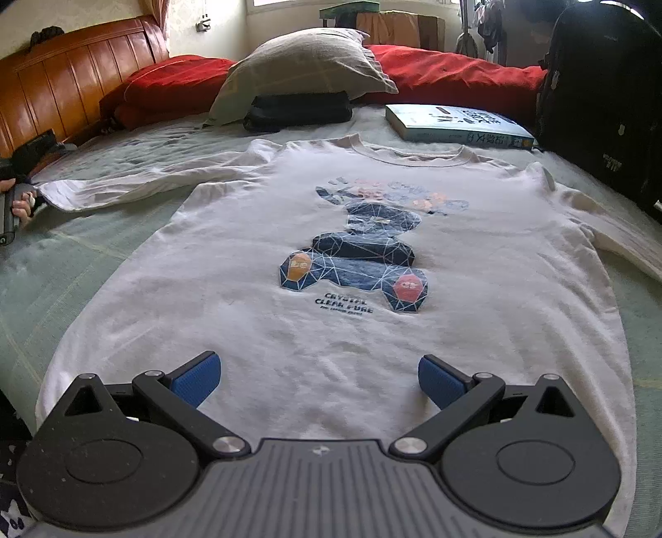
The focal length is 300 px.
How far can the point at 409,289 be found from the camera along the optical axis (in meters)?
0.20

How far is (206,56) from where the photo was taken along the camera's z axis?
5.345ft

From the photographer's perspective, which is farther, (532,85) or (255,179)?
(532,85)

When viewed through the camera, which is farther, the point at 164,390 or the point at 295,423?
the point at 295,423

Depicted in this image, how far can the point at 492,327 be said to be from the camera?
0.559 feet

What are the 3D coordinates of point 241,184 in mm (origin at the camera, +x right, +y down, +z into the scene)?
(-92, -115, 335)

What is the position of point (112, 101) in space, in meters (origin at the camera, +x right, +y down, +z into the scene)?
(-0.777, -0.683, 0.802)

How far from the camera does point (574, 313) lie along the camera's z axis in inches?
6.53

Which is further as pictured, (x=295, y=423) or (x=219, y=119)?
(x=219, y=119)

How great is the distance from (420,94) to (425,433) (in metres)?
0.78

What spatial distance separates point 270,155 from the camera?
0.41m

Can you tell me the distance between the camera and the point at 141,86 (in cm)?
75.1

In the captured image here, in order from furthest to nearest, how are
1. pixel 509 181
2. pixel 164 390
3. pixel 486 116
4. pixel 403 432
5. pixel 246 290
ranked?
1. pixel 486 116
2. pixel 509 181
3. pixel 246 290
4. pixel 403 432
5. pixel 164 390

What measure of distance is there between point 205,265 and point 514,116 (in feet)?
2.50

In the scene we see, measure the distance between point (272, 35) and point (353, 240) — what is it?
264.8 centimetres

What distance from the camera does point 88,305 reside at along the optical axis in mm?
204

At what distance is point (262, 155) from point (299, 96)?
10.91 inches

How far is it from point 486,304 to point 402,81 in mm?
693

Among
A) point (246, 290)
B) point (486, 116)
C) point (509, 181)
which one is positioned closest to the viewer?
point (246, 290)

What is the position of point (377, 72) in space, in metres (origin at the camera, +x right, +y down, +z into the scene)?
(0.123, -0.460, 0.547)

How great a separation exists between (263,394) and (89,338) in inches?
5.80

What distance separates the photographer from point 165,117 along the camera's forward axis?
0.80 metres

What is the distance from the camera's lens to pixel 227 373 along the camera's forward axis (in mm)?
163
